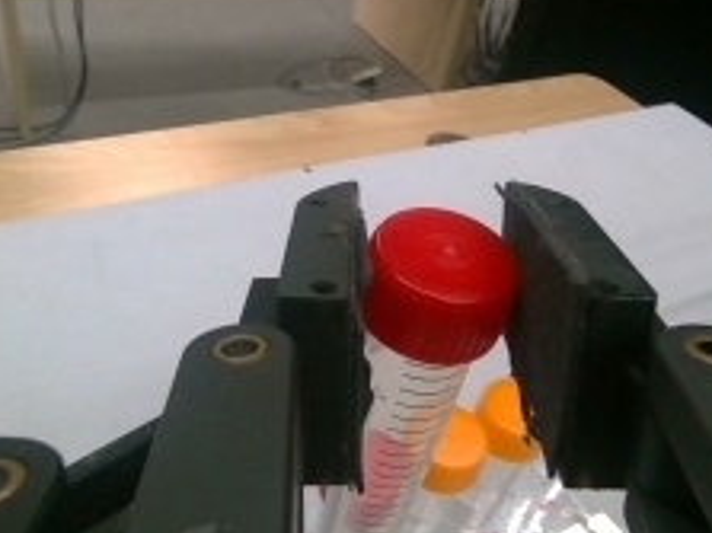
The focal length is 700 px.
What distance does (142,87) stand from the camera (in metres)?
1.900

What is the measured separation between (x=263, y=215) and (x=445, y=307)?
0.341 m

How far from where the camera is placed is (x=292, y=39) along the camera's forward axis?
228.7cm

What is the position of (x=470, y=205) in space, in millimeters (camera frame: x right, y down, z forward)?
(79, -42, 473)

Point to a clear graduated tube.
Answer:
(435,285)

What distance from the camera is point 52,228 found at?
15.28 inches

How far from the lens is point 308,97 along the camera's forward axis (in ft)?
6.590

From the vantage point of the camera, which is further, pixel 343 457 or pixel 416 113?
pixel 416 113

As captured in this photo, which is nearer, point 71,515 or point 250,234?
point 71,515

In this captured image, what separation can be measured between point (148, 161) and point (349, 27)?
2.130 metres

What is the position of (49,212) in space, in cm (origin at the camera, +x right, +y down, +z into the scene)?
(-18.9, -3.4, 42.6)

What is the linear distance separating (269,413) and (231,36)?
7.691 feet

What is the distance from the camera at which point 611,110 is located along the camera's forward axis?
0.670m

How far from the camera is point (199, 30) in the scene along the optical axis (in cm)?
222.9

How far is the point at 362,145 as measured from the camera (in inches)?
21.56

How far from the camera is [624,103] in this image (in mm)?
686

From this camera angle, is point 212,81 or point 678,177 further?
point 212,81

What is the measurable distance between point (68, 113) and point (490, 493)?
173.5cm
